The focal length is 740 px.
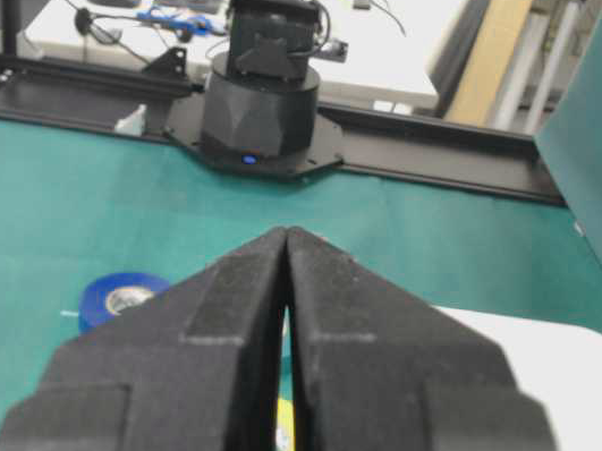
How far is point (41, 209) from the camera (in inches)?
27.03

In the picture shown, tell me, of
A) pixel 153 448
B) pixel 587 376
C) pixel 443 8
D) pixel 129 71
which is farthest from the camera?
pixel 443 8

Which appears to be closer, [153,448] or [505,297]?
[153,448]

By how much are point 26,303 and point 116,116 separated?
36.8 cm

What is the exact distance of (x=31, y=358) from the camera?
51.9 centimetres

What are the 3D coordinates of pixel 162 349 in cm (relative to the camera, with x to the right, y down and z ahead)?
(-1.6, 1.4, 8.4)

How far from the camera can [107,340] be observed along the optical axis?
90 mm

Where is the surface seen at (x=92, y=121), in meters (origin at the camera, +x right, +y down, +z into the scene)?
(-0.241, -0.120, 0.850)

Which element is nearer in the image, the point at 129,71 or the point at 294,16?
the point at 294,16

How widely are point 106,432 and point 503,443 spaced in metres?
0.040

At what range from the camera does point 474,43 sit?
2111 millimetres

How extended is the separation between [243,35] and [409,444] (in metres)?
0.701

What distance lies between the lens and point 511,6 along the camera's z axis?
2051 millimetres

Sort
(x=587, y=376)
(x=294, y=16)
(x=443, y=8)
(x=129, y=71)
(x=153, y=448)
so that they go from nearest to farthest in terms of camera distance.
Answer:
(x=153, y=448), (x=587, y=376), (x=294, y=16), (x=129, y=71), (x=443, y=8)

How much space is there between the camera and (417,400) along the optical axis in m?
0.079

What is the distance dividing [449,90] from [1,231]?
5.650 ft

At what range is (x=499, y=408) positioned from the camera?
0.077 meters

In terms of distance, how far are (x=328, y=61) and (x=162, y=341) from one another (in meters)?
1.187

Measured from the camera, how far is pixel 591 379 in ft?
1.867

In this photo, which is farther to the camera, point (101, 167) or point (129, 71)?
point (129, 71)

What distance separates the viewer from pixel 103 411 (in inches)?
3.08

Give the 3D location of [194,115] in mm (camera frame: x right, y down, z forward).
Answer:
(-127, -131, 875)

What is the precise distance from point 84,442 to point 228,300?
0.104 ft
